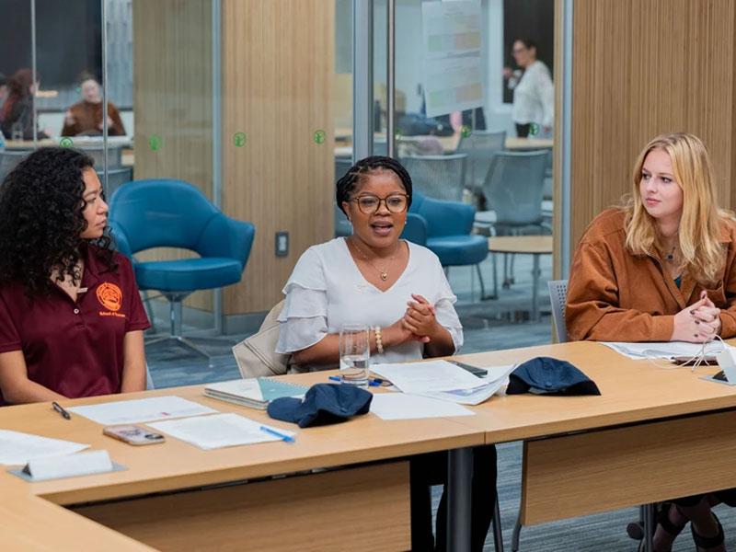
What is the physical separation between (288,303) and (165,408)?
2.78 ft

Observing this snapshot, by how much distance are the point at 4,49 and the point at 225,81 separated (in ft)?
3.71

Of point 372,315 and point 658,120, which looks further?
point 658,120

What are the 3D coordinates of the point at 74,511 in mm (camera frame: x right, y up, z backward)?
(-545, -437, -2158)

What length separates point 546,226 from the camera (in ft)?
22.6

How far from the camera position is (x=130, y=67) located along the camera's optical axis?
227 inches

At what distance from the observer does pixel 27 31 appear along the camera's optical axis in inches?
216

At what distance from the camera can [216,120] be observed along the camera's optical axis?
19.9ft

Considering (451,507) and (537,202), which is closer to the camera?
(451,507)

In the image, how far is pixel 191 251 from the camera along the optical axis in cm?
616

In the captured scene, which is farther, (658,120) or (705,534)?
(658,120)

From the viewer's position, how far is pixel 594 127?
582cm

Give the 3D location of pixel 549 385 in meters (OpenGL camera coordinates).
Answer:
(0.45, -0.27, -2.88)

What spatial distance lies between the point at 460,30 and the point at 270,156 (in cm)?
127

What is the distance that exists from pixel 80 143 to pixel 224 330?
133cm

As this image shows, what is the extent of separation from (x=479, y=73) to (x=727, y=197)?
179cm

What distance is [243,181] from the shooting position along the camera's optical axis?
6180 millimetres

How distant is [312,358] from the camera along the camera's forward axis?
3.42 metres

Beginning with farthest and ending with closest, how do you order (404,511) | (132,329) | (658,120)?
(658,120) → (132,329) → (404,511)

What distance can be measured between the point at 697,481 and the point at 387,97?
12.5 ft

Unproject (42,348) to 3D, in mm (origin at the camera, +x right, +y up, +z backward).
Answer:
(-884, -196, -3152)

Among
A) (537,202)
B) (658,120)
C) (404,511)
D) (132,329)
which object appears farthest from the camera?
(537,202)

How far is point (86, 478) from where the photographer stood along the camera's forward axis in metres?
2.18
